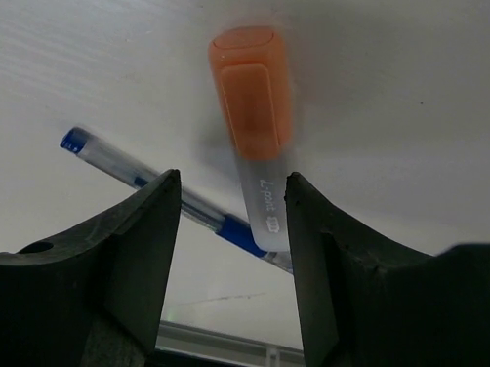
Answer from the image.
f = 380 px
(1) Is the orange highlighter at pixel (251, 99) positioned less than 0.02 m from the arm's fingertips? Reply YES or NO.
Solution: NO
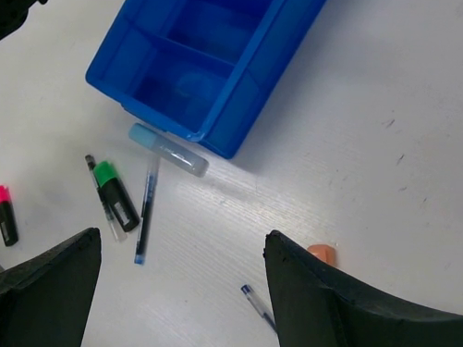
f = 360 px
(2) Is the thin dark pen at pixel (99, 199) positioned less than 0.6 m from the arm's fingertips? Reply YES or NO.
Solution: YES
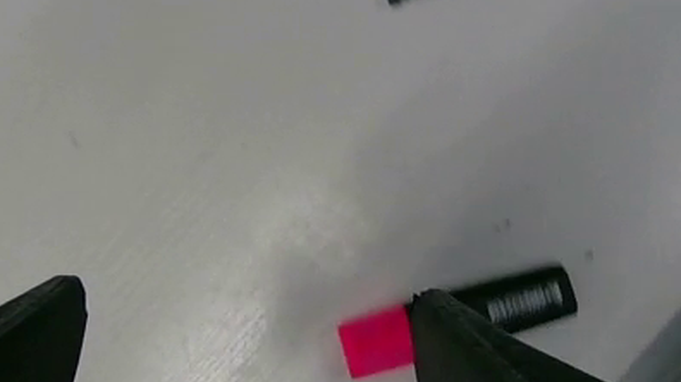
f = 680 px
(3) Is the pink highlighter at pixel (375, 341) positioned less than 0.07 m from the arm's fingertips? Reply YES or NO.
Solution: NO
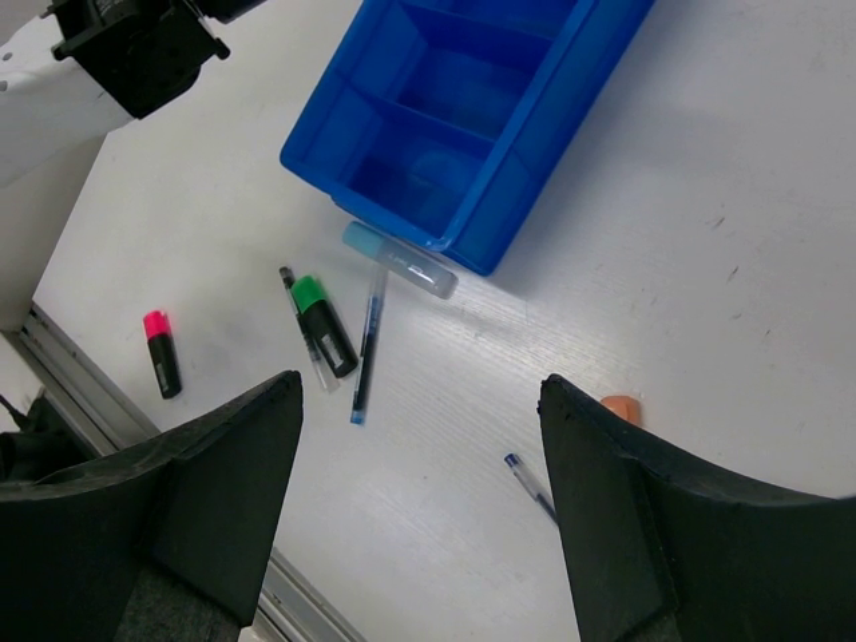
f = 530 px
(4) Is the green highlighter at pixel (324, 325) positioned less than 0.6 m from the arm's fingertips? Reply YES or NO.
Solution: YES
